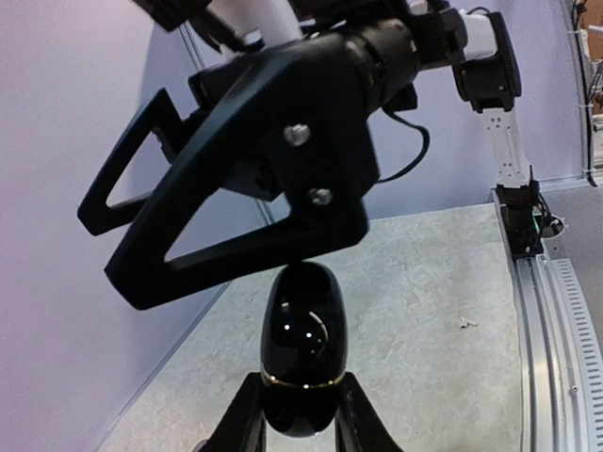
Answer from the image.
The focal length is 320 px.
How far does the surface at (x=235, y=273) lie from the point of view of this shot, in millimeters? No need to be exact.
92
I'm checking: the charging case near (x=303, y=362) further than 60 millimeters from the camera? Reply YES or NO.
YES
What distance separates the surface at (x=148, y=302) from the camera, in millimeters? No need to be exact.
79
